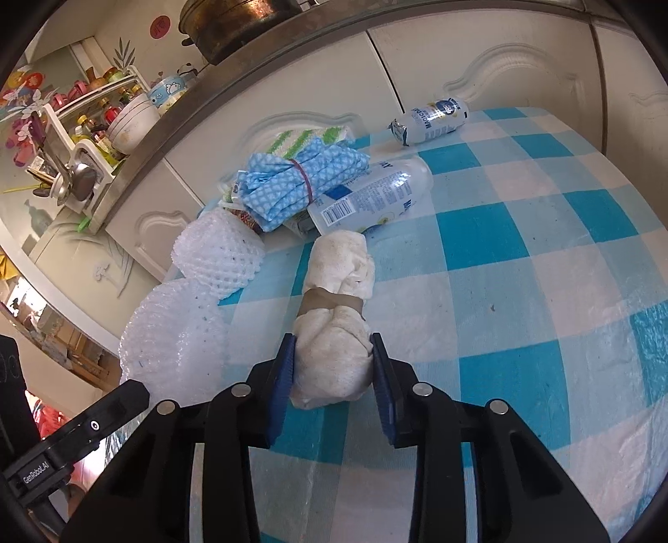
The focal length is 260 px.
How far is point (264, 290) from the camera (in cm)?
20.9
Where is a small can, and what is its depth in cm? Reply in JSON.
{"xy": [430, 122], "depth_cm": 22.8}
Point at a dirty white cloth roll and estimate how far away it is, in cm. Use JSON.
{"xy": [339, 317], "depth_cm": 11.7}
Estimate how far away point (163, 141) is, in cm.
32.5
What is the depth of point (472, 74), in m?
0.239
